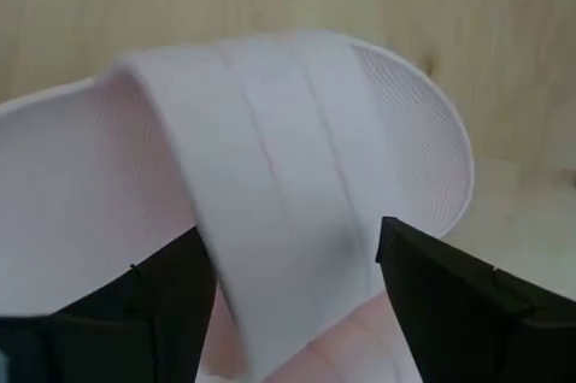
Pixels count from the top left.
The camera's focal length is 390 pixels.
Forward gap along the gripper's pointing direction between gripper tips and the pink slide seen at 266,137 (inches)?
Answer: around 0.3 in
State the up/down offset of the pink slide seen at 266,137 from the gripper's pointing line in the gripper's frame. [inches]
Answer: up 1.0 in
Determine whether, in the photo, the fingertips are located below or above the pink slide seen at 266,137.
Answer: below
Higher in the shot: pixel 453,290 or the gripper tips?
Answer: the gripper tips
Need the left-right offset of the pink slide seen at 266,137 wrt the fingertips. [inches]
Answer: left 0.3 in
